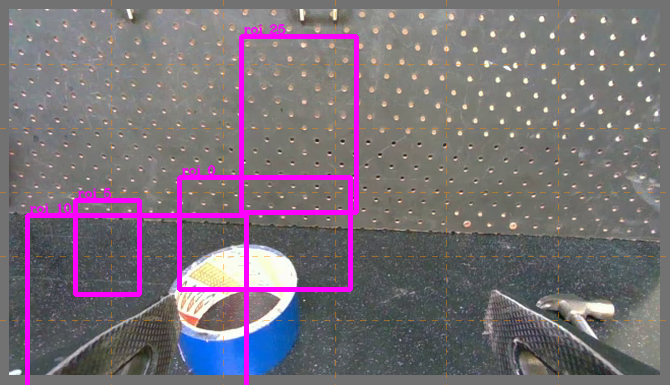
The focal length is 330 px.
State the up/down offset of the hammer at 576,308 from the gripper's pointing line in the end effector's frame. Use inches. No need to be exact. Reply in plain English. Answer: The TCP, moving up or down in the tool frame to center on the hammer at 576,308, needs to go 5 inches down.
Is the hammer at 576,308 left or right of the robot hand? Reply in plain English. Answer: The hammer at 576,308 lies to the gripper's right.
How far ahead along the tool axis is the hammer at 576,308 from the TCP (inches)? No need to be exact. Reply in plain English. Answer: Along the tool axis, the hammer at 576,308 sits beyond the tool tip by 5 inches.
